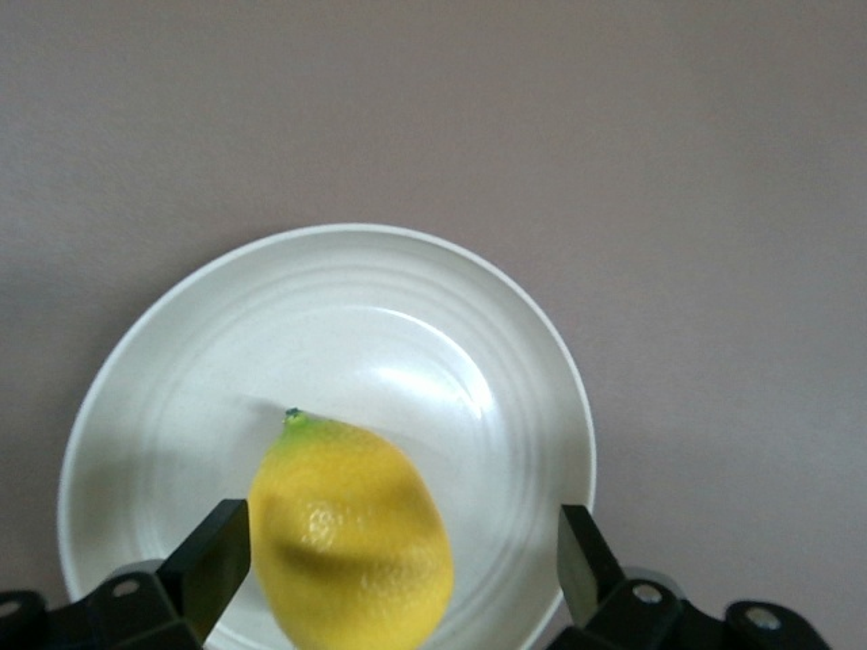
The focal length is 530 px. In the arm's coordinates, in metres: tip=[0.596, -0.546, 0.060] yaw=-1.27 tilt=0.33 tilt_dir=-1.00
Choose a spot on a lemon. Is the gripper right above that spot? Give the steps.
Lemon: pixel (355, 534)
Going straight down, the gripper lands at: (404, 529)
Error right in the picture ≈ -0.016 m
Error up in the picture ≈ 0.003 m
Picture right, in the arm's axes = (cos(yaw), sin(yaw)) = (cos(-1.27), sin(-1.27)) = (0.296, -0.955)
Picture up, in the arm's axes = (-sin(yaw), cos(yaw)) = (0.955, 0.296)
Move = error right × picture right + error up × picture up = -0.016 × (0.296, -0.955) + 0.003 × (0.955, 0.296) = (-0.002, 0.016) m
New position = tip + move = (0.596, -0.546) + (-0.002, 0.016) = (0.594, -0.530) m
Distance to move = √((-0.002)² + 0.016²) = 0.016 m
Lined up (within 0.02 m)? 0.016 < 0.02, so yes
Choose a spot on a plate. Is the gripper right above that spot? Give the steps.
Plate: pixel (447, 325)
Going straight down, the gripper lands at: (404, 529)
Error right in the picture ≈ 0.032 m
Error up in the picture ≈ 0.064 m
Picture right, in the arm's axes = (cos(yaw), sin(yaw)) = (cos(-1.27), sin(-1.27)) = (0.296, -0.955)
Picture up, in the arm's axes = (-sin(yaw), cos(yaw)) = (0.955, 0.296)
Move = error right × picture right + error up × picture up = 0.032 × (0.296, -0.955) + 0.064 × (0.955, 0.296) = (0.071, -0.012) m
New position = tip + move = (0.596, -0.546) + (0.071, -0.012) = (0.667, -0.558) m
Distance to move = √(0.071² + (-0.012)²) = 0.072 m
Lined up (within 0.02 m)? 0.072 ≥ 0.02, so no
